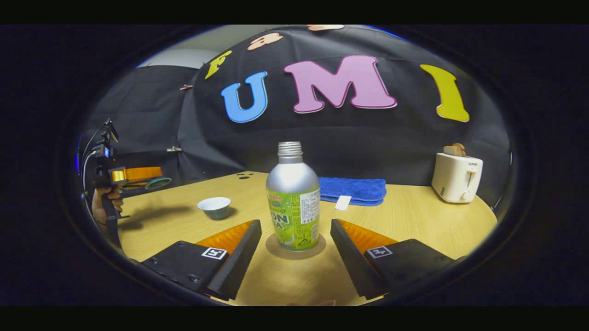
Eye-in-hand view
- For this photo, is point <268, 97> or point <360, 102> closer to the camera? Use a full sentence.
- Looking at point <268, 97> and point <360, 102>, what sits nearer the lens is point <360, 102>.
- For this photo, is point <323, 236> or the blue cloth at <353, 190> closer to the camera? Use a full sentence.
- Looking at point <323, 236> and the blue cloth at <353, 190>, what sits nearer the lens is point <323, 236>.
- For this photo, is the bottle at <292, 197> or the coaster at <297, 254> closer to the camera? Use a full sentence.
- Looking at the bottle at <292, 197> and the coaster at <297, 254>, what sits nearer the lens is the bottle.
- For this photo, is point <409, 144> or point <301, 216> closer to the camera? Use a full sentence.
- Looking at point <409, 144> and point <301, 216>, what sits nearer the lens is point <301, 216>.
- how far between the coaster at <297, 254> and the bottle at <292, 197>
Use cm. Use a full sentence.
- The distance from the coaster at <297, 254> to the bottle at <292, 197> is 11.3 cm.
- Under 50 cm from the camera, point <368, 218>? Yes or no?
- yes
